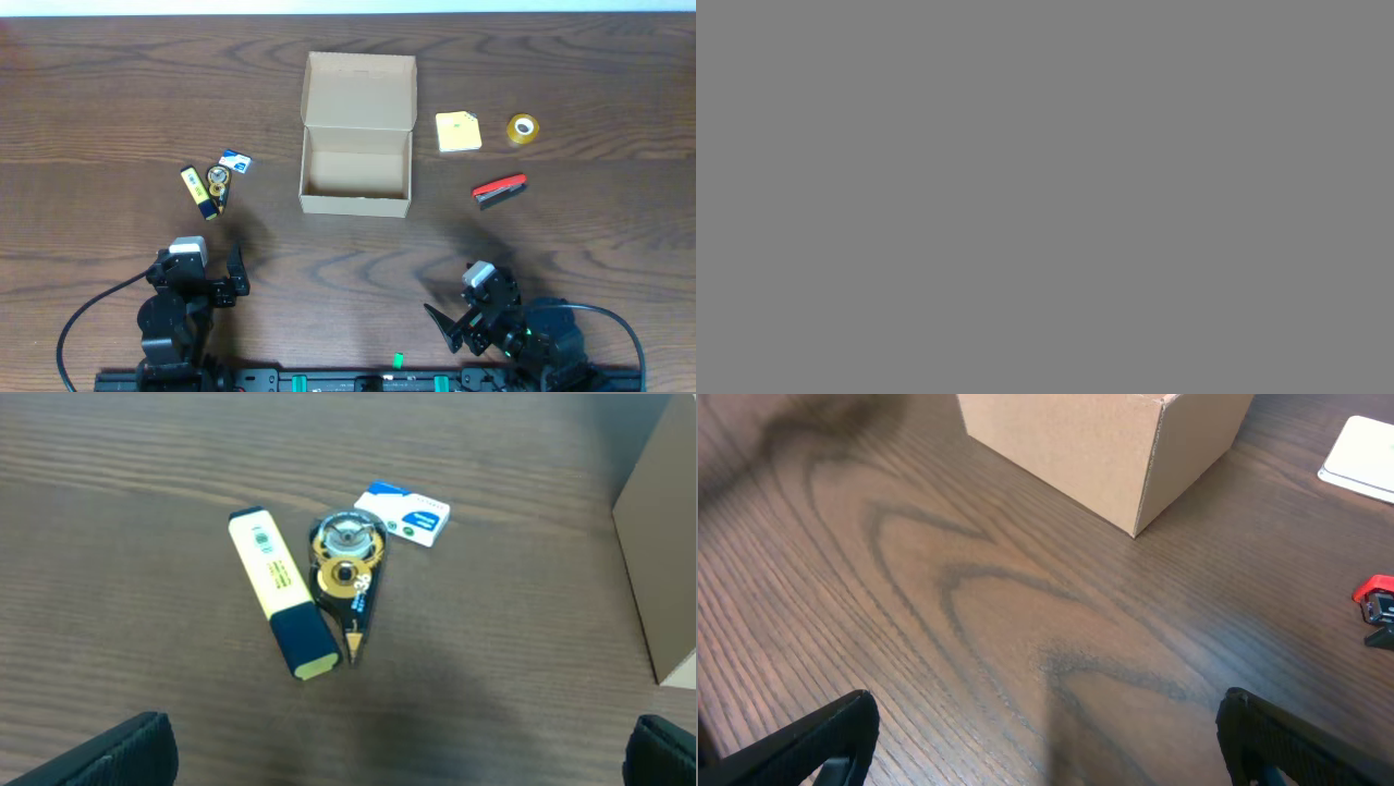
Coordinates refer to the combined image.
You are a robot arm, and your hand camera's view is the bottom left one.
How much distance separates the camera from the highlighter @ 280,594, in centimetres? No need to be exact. 26
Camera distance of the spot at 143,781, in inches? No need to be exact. 4
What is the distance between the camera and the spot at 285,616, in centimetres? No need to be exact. 25
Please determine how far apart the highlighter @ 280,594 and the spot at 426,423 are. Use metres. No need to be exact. 0.21
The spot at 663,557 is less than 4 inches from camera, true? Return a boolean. False
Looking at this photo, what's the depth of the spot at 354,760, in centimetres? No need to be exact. 22
